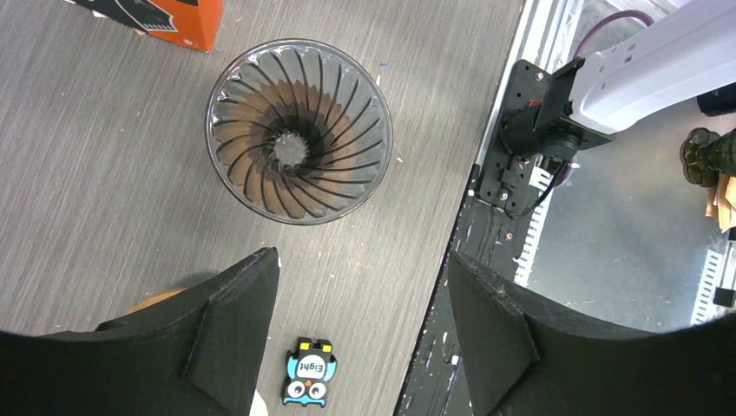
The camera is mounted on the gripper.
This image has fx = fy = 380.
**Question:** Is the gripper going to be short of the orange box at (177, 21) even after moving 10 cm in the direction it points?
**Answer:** yes

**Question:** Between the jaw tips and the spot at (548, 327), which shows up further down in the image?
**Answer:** the spot at (548, 327)

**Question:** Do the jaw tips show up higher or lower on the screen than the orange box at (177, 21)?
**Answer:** lower

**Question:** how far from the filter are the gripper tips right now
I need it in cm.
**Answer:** about 16.8 cm

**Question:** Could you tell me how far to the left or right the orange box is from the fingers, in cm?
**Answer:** 16.6 cm left

